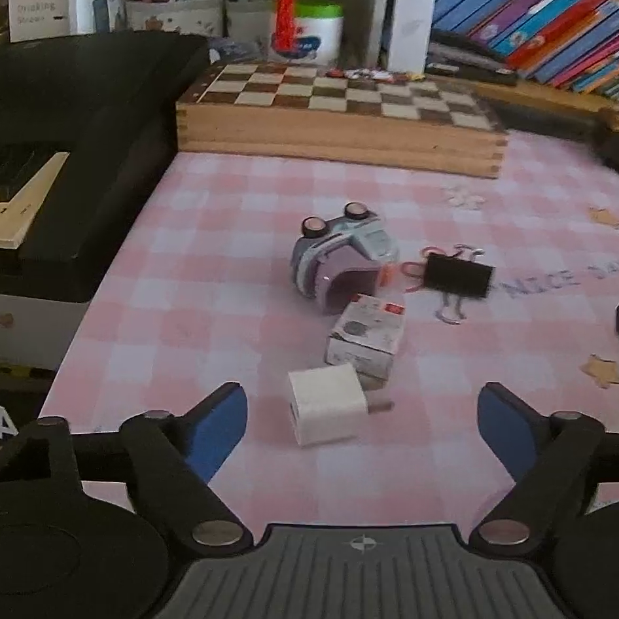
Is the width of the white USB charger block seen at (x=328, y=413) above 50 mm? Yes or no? No
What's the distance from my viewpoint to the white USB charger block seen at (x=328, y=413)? 0.192 m
